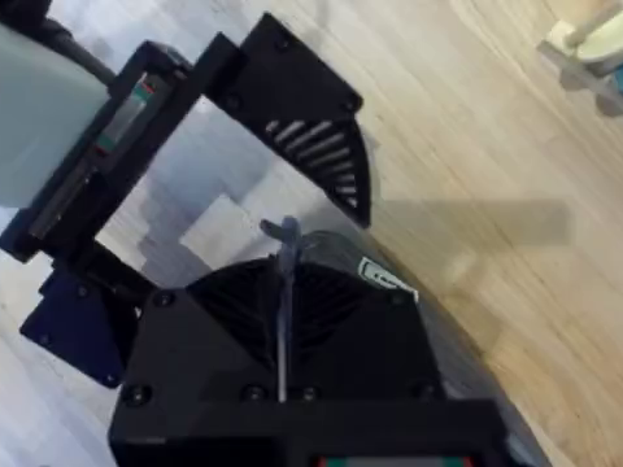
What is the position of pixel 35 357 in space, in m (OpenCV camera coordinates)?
(-0.200, 0.090, 0.331)

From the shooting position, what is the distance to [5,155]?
145 mm

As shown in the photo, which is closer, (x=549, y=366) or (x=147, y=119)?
(x=147, y=119)

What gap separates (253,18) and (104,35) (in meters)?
0.11

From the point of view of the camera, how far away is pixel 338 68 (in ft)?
1.04

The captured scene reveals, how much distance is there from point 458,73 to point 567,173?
0.307 ft

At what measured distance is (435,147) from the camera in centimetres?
31.5

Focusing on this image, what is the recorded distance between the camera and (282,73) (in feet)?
0.60

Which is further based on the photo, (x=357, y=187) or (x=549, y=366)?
(x=549, y=366)

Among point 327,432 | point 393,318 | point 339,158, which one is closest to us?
point 327,432

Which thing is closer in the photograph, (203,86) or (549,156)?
(203,86)

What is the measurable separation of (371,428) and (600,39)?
0.844ft

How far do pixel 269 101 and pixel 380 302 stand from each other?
0.299 feet

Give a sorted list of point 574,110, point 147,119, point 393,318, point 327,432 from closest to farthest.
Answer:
point 327,432 < point 393,318 < point 147,119 < point 574,110

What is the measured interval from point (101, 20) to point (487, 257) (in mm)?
310

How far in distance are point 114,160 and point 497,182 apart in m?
0.24

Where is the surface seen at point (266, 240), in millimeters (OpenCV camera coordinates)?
(-31, 5, 322)

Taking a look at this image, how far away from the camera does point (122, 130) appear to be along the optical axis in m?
0.17

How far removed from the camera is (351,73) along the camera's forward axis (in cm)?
31.7

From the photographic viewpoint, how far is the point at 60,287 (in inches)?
8.03

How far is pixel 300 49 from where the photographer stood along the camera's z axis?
183 millimetres

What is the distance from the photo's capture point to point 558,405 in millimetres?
316

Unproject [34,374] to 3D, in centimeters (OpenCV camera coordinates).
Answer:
(-20.1, 10.2, 33.2)
